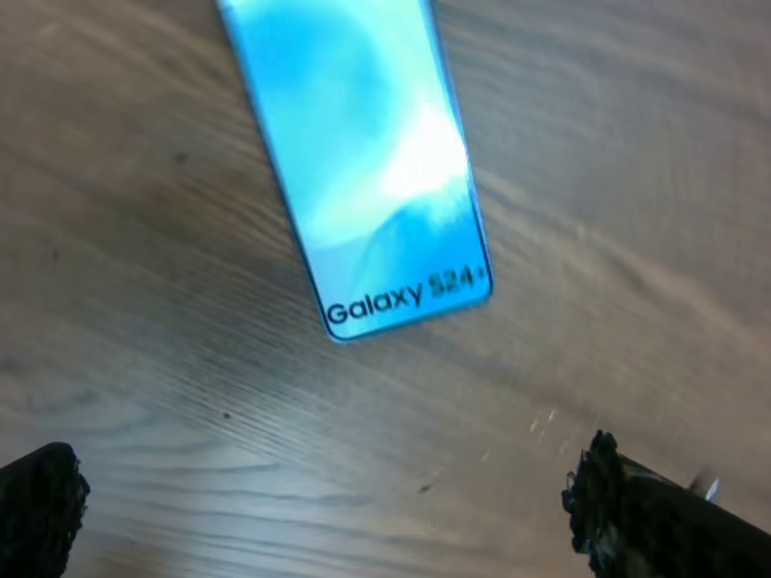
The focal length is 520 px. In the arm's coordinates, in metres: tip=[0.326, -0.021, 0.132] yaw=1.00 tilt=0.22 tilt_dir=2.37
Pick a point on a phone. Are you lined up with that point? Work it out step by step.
Phone: at (341, 56)
Spot straight below the gripper: (322, 295)
Offset right in the picture ≈ 0.007 m
Offset up in the picture ≈ 0.094 m
Picture right, in the arm's axes = (cos(yaw), sin(yaw)) = (cos(1.00), sin(1.00)) = (0.540, 0.841)
Picture up, in the arm's axes = (-sin(yaw), cos(yaw)) = (-0.841, 0.540)
Move = offset right × picture right + offset up × picture up = 0.007 × (0.540, 0.841) + 0.094 × (-0.841, 0.540) = (-0.075, 0.057) m
Target = tip + move = (0.326, -0.021) + (-0.075, 0.057) = (0.251, 0.036) m
Distance to move = √((-0.075)² + 0.057²) = 0.094 m
Lined up (within 0.02 m)? 0.094 ≥ 0.02, so no
